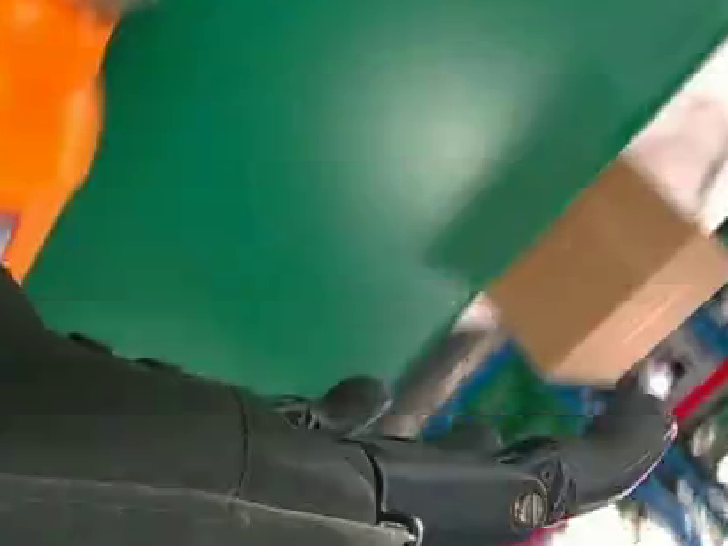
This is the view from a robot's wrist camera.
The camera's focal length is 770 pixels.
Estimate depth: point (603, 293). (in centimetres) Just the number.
72

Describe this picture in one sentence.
A dark robotic hand is in front of a smooth green surface, with a brown box at the edge and something bright orange in the corner.

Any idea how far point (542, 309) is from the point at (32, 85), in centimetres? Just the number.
57

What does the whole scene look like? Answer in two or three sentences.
A smooth green surface, shiny in one spot, fills much of the view, and a dark mechanical hand reaches across the bottom. A plain brown box sits at the edge of the surface on the right, and a blurry bright orange object is at the upper left. Beyond the edge is a blurred jumble of blue, red and white things.

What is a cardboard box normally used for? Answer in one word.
Packaging

